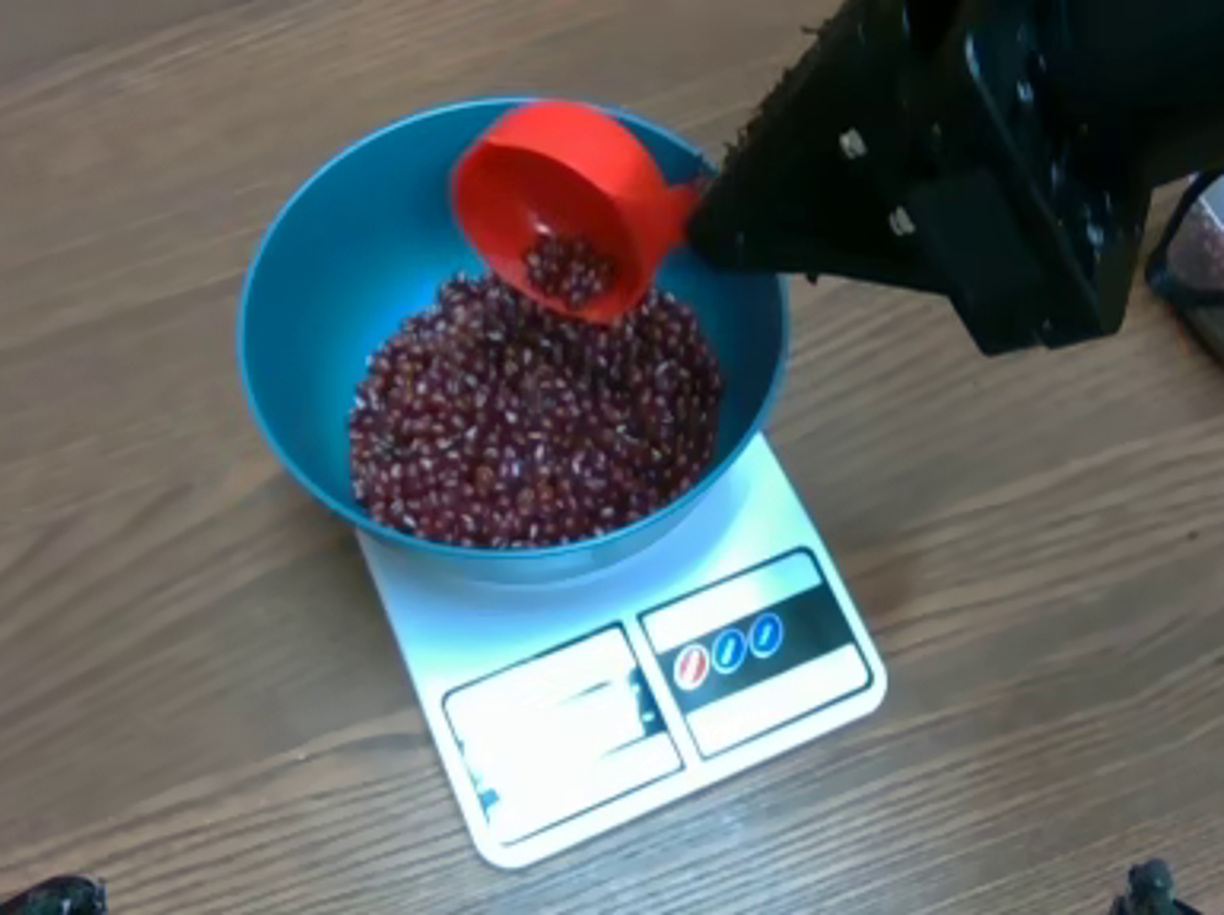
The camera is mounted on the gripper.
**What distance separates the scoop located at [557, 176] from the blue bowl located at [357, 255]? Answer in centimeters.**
10.8 cm.

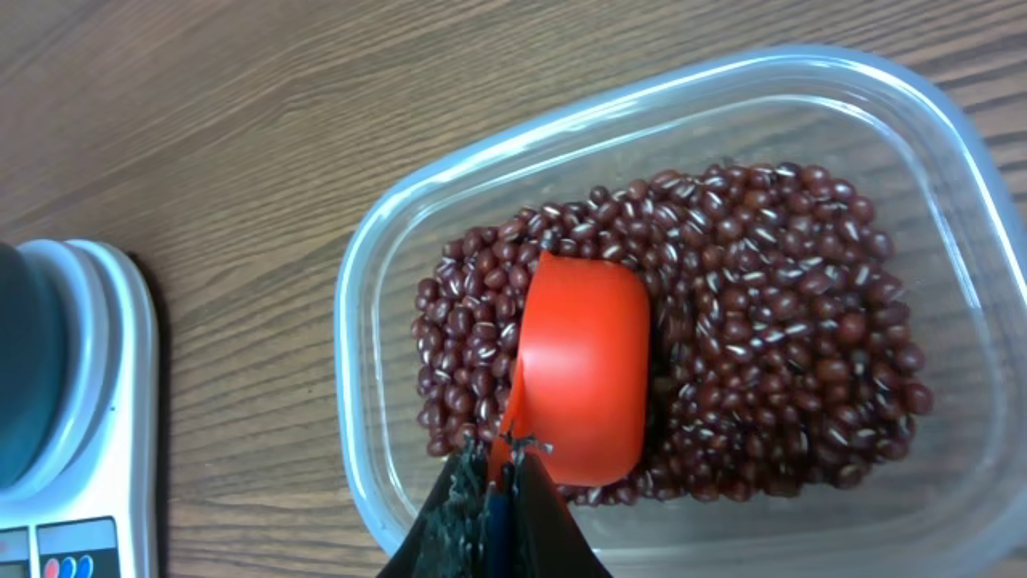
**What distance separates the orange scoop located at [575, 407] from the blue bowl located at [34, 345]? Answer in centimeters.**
26.7 cm.

